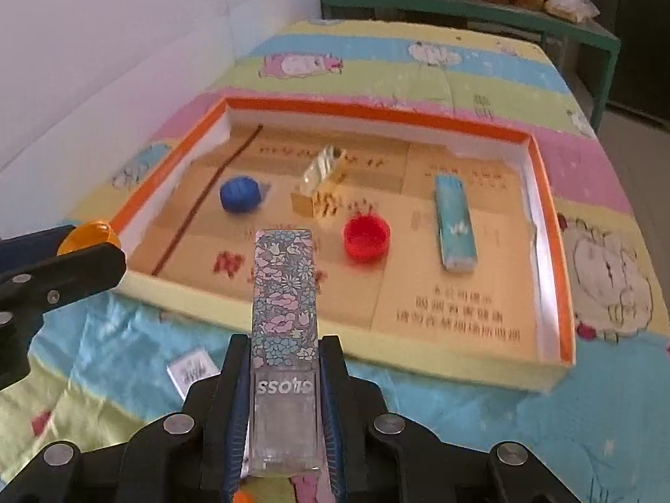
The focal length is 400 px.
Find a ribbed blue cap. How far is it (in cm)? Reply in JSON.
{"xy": [239, 193], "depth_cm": 29.2}
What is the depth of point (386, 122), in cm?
34.6
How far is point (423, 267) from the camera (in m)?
0.25
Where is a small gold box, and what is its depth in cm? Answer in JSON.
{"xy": [325, 184], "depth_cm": 30.7}
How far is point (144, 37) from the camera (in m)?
0.38
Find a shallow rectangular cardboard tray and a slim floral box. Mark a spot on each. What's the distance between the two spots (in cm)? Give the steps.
Shallow rectangular cardboard tray: pixel (551, 214), depth ≈ 23.2 cm
Slim floral box: pixel (284, 298), depth ≈ 12.3 cm
Gap across the image ≈ 18.6 cm
Depth gap = 23.2 − 12.3 = 10.9 cm
Total distance = √(gap across the image² + depth gap²) = √(18.6² + 10.9²) = 21.6 cm
